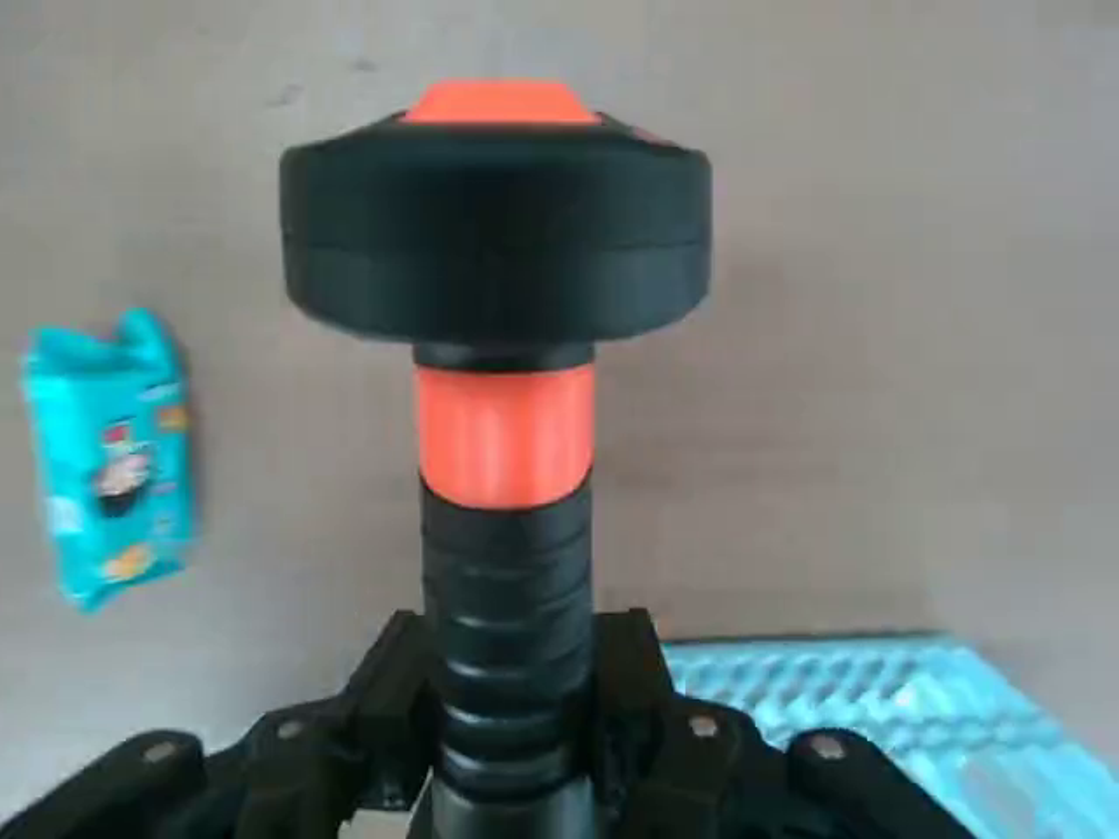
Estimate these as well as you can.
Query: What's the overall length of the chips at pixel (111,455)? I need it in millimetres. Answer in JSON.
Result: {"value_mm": 113}
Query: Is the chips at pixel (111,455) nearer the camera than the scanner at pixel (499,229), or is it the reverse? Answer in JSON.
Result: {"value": "scanner"}
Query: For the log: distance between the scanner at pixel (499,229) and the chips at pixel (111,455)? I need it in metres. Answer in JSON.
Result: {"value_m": 0.281}
